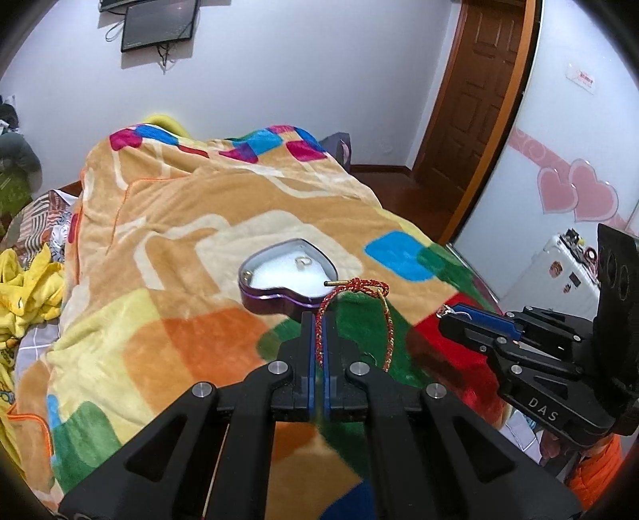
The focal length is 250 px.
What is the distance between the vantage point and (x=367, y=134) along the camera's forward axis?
1751 mm

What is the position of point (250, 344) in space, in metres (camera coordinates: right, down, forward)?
(-0.061, 0.077, 0.202)

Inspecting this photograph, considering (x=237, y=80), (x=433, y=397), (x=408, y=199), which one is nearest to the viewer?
(x=433, y=397)

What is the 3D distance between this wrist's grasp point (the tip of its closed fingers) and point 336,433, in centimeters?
10.2

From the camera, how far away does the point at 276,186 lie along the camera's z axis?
396mm

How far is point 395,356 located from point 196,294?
0.215m

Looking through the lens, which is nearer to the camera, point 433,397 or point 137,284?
point 433,397

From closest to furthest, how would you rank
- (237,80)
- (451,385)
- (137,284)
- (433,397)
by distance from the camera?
(433,397)
(451,385)
(137,284)
(237,80)

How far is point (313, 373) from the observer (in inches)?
3.12

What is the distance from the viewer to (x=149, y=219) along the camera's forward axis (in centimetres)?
31.8

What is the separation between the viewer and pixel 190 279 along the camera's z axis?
25.1 centimetres

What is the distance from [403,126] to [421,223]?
0.914 m

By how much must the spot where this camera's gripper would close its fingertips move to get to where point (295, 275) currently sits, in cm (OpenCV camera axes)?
(-2.6, -1.7, 13.1)

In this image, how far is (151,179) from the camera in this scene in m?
0.443

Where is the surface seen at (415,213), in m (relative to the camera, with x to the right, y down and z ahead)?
(0.716, -0.334, 1.716)

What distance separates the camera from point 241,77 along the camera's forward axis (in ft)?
3.495

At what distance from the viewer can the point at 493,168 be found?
914mm

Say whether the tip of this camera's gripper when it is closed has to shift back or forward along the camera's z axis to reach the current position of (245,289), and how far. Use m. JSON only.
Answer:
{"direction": "forward", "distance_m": 0.094}

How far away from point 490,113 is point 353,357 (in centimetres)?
198.9

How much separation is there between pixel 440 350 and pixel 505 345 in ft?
0.412

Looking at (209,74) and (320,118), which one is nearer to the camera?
(209,74)

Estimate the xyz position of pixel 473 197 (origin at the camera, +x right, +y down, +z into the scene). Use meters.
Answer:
(0.767, -0.304, 1.032)

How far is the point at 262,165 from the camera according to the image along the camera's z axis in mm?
693

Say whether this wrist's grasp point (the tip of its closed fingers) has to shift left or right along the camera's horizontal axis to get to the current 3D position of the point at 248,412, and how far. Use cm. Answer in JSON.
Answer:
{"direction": "left", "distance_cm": 2.0}

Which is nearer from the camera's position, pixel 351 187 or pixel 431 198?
pixel 351 187

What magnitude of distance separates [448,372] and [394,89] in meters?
1.983

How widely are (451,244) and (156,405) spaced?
1.441 metres
